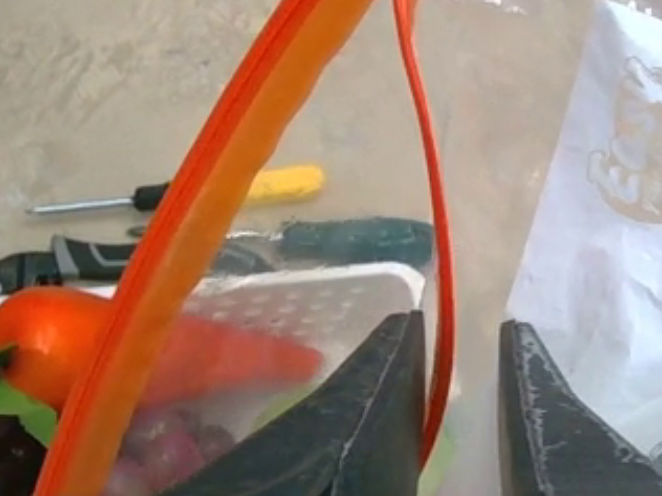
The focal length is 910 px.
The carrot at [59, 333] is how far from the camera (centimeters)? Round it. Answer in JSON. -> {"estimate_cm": 32}
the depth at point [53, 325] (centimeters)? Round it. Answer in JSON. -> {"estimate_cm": 32}
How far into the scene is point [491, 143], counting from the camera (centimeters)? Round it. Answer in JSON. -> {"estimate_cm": 15}
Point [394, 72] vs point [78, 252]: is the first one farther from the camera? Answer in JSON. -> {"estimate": true}
